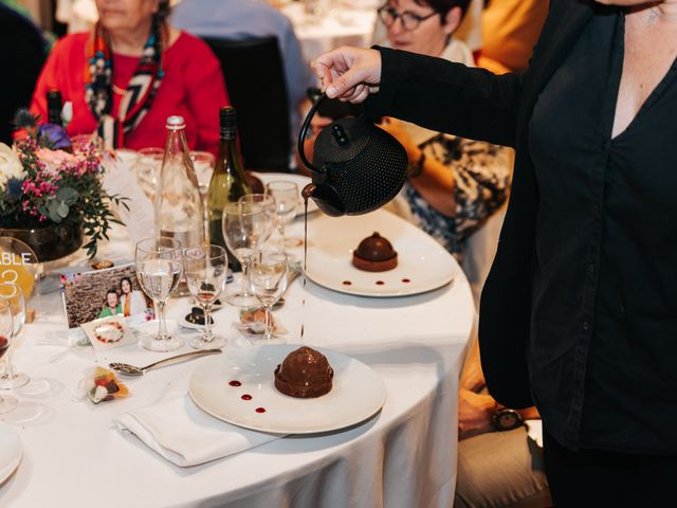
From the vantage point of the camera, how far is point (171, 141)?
6.40ft

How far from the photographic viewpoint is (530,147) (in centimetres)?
140

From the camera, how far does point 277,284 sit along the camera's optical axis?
5.49 feet

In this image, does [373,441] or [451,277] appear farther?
[451,277]

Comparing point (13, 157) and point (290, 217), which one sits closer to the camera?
point (13, 157)

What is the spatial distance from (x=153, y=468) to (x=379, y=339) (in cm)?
56

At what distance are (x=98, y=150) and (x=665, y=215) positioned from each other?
3.89ft

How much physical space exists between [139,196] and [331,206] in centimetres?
59

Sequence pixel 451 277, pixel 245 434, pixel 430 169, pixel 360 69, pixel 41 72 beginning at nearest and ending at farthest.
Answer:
pixel 245 434 → pixel 360 69 → pixel 451 277 → pixel 430 169 → pixel 41 72

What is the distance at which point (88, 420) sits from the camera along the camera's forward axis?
142 centimetres

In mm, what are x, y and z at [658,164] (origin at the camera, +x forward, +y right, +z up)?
(1233, 438, 122)

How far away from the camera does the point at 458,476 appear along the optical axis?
2.02 meters

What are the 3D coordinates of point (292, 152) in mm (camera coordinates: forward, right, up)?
(4164, -213, 467)

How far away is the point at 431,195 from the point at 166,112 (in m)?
0.96

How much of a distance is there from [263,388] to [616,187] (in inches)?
25.2

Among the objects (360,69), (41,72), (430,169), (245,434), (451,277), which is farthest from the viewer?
(41,72)

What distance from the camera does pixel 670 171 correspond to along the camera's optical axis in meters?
1.23

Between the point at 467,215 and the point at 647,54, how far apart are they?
1.54 meters

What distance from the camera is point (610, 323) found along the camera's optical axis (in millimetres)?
1357

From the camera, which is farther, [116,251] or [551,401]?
[116,251]

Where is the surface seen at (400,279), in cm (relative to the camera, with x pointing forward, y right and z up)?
(196, 13, -6)

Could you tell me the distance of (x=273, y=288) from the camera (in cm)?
167

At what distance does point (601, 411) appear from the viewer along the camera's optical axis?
1411mm
